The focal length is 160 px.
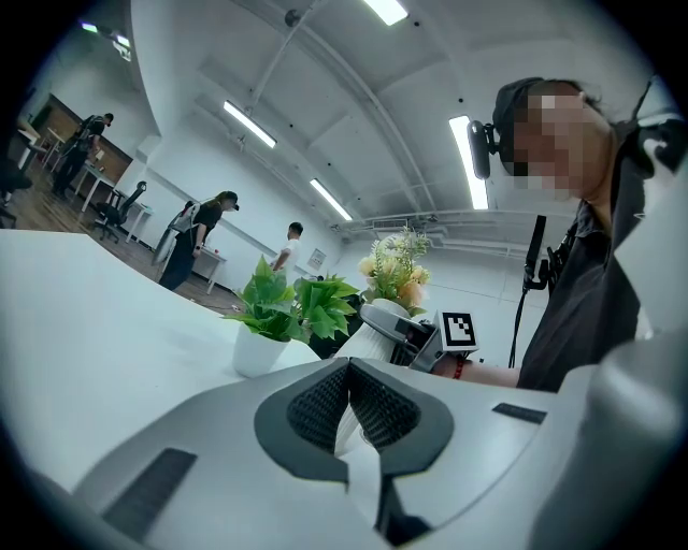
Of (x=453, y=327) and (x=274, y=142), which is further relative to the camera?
(x=274, y=142)

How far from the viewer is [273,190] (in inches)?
146.34

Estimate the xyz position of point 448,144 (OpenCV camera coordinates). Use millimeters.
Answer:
(1492, -1937, 1755)

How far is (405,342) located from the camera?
0.689ft

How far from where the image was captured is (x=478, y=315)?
222.5cm

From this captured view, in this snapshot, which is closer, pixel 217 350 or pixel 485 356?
pixel 217 350

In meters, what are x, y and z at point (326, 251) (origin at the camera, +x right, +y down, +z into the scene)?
(-0.638, -0.740, 4.903)

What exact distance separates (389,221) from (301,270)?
8.829ft

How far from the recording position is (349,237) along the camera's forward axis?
5.15m

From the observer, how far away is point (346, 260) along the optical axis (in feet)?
16.19

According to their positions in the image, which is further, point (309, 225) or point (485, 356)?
point (309, 225)

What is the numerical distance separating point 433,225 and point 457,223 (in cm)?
46.4

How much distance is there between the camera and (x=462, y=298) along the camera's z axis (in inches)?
99.96

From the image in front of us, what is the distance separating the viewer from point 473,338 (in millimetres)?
185

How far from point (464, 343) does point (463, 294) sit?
3071 mm

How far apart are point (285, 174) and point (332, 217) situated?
1.71 metres

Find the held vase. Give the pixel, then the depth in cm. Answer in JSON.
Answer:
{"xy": [361, 342], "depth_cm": 22.2}

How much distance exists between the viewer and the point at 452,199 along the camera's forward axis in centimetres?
260.4
